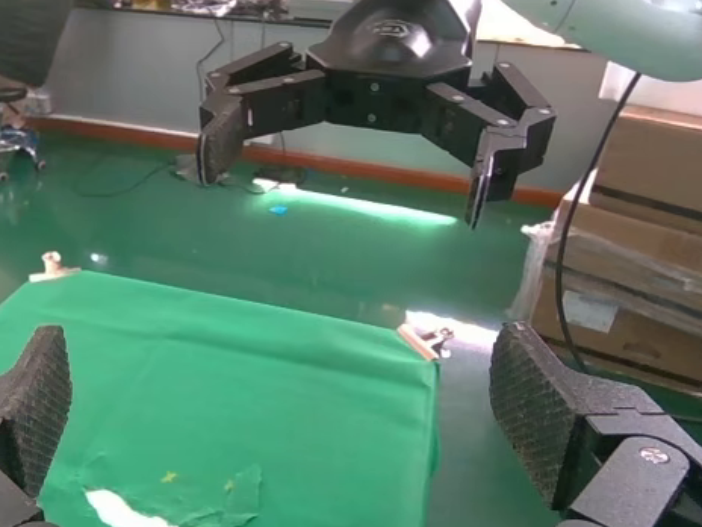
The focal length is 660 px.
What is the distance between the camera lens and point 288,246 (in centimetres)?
272.5

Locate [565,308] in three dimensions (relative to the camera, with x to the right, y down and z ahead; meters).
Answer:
(0.635, 0.140, 2.125)

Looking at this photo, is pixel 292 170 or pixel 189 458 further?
pixel 292 170

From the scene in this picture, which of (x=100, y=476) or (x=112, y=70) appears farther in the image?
(x=112, y=70)

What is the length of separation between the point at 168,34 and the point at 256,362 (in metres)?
2.98

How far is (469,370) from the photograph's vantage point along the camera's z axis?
214.5 cm

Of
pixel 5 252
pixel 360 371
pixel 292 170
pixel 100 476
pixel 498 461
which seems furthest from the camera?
pixel 292 170

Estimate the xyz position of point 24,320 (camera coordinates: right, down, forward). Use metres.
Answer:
(-0.436, 0.075, 0.822)

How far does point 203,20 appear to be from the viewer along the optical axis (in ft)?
10.82

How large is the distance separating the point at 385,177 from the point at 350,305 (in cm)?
117.9

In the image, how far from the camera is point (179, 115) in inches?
139.45

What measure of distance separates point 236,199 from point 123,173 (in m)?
0.67

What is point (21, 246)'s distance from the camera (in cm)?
255.1

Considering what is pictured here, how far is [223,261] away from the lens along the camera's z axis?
257.0cm

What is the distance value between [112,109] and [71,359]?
318.9cm

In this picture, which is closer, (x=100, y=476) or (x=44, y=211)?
(x=100, y=476)

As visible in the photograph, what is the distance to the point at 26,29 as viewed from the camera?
9.665ft

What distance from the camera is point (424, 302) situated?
2.46m

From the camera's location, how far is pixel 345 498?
2.115 ft

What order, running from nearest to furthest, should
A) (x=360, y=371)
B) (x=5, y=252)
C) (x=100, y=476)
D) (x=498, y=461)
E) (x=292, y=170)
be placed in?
(x=100, y=476), (x=360, y=371), (x=498, y=461), (x=5, y=252), (x=292, y=170)

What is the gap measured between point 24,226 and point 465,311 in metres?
1.86

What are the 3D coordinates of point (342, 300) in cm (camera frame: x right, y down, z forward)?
(-3.9, 13.6, 240.3)

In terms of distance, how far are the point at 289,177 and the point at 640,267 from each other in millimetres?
1814
